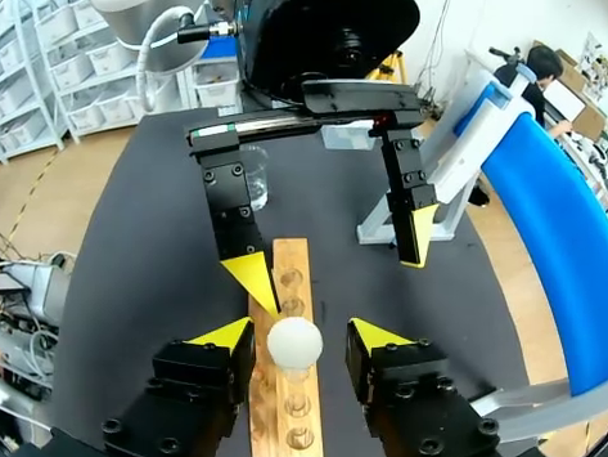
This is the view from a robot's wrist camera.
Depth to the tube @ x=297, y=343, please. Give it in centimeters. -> 9.8
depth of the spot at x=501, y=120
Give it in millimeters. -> 156
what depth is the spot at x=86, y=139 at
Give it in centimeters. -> 171.4
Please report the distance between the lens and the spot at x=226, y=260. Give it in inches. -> 4.8
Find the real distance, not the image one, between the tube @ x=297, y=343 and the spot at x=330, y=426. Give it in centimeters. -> 23.0
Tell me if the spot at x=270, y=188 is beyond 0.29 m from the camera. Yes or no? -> yes
